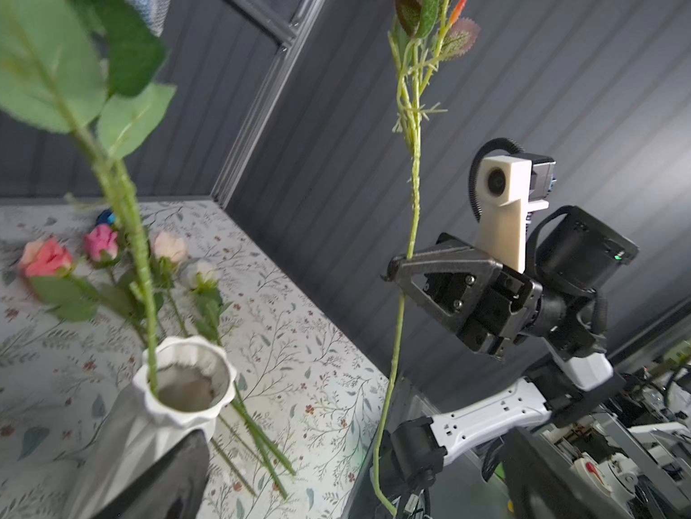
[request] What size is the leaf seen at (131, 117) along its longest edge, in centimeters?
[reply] About 4 cm, I think.
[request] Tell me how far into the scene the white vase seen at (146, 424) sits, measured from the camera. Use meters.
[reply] The camera is 0.21 m from the white vase seen at (146, 424).
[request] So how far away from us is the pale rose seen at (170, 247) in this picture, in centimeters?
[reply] 59 cm, roughly.
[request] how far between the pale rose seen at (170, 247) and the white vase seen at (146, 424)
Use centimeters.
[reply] roughly 45 cm
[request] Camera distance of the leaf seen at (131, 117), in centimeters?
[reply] It's about 13 cm away.
